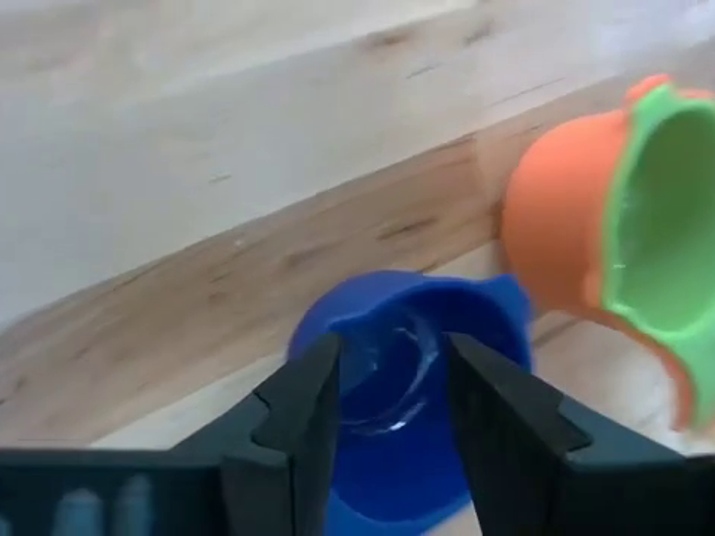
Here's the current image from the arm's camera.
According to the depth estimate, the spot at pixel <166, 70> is 13.9 cm from the camera.
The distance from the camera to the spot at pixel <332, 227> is 16.8 cm.
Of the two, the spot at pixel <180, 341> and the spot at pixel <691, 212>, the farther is the spot at pixel <691, 212>.
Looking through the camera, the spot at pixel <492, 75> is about 18.8 cm away.
